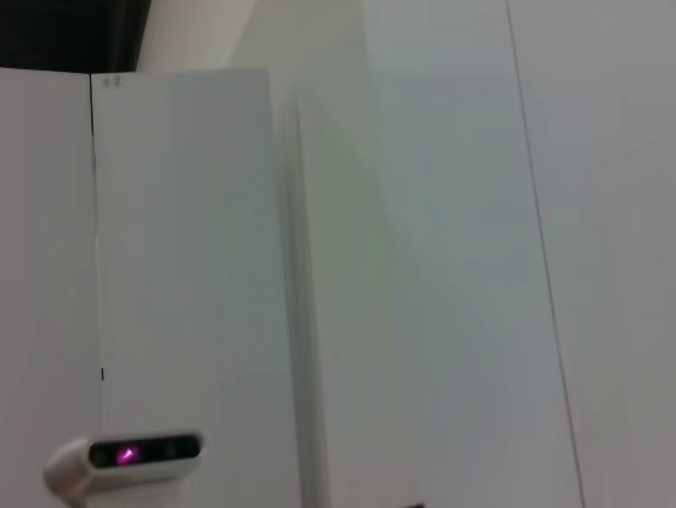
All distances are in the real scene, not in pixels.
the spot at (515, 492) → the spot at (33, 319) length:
0.748 metres
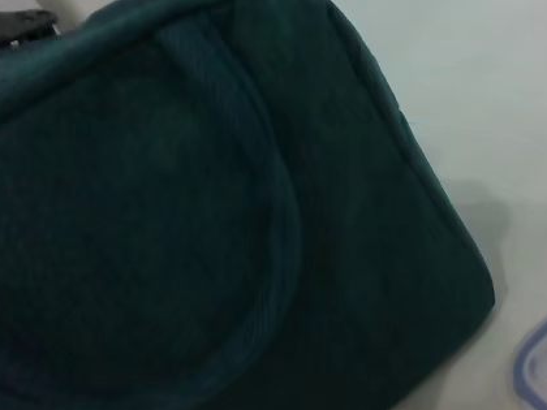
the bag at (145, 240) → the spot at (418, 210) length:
0.117 metres
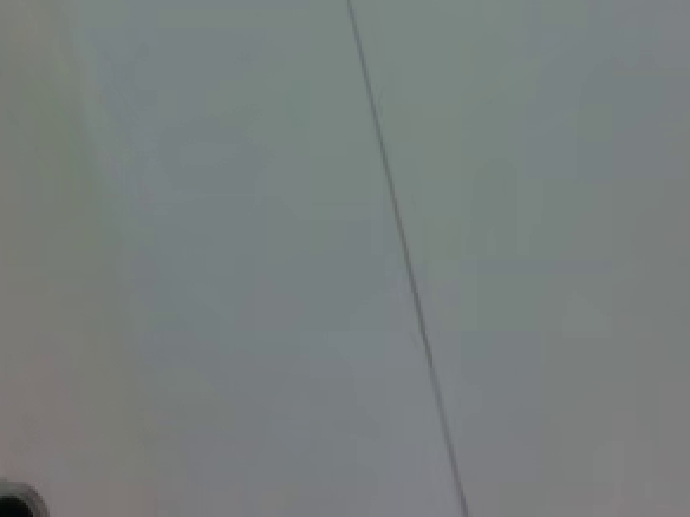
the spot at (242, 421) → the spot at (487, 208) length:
0.246 metres
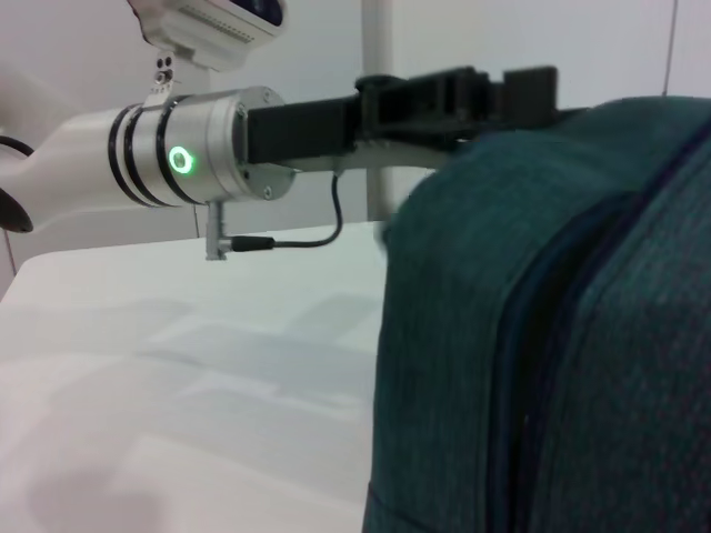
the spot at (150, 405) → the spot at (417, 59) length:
0.673 metres
